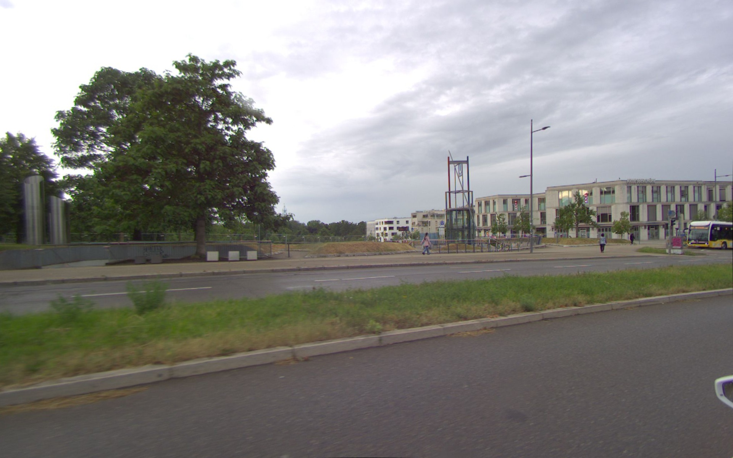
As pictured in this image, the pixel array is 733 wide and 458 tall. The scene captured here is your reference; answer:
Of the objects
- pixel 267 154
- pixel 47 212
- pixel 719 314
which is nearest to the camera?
pixel 719 314

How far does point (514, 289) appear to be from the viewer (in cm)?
832

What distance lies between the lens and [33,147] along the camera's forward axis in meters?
30.2

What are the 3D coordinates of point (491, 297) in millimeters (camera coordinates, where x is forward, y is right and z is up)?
(7172, 2328, -1202)

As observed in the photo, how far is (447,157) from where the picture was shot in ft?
166

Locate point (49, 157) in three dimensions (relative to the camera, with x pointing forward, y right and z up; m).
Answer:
(31.20, -26.54, 5.96)

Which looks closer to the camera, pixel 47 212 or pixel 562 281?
pixel 562 281

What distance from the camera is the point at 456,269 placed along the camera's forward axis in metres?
14.3

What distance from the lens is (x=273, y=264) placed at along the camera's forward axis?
14.6 metres

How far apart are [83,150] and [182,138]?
13.5 metres

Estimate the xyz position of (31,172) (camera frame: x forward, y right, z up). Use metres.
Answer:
(29.19, -26.20, 4.40)

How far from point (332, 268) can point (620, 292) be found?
30.9 feet

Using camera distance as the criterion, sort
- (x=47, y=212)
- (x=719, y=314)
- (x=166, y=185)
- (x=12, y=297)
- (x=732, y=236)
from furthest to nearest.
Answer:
(x=732, y=236), (x=47, y=212), (x=166, y=185), (x=12, y=297), (x=719, y=314)

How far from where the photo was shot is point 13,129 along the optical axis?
3043 cm

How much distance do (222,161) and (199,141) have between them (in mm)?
1585

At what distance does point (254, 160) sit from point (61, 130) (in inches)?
701

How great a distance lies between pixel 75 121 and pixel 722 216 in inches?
3023

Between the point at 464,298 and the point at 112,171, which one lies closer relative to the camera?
the point at 464,298

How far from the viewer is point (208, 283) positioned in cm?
1040

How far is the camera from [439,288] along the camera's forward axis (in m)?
7.76

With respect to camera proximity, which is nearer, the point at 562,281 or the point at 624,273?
the point at 562,281

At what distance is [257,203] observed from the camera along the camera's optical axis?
19912 millimetres

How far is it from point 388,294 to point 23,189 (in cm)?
3456
